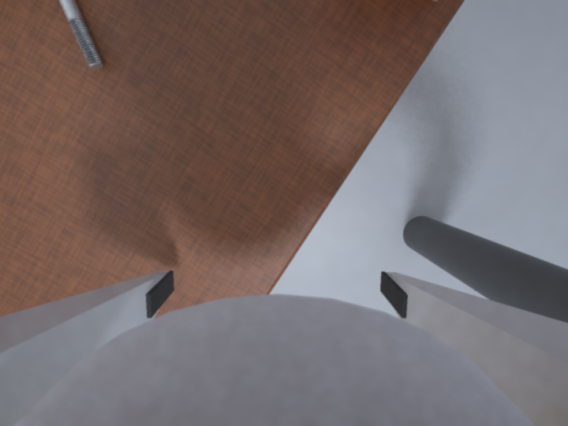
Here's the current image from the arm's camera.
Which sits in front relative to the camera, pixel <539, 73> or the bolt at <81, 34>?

The bolt at <81, 34>.

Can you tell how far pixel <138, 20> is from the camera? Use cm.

~14.5 centimetres.

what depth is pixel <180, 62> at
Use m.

~0.148 metres.

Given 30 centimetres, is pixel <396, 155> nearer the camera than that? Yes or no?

No.

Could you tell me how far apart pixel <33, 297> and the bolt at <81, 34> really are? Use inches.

~5.0 inches.

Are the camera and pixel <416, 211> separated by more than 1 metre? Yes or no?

No.

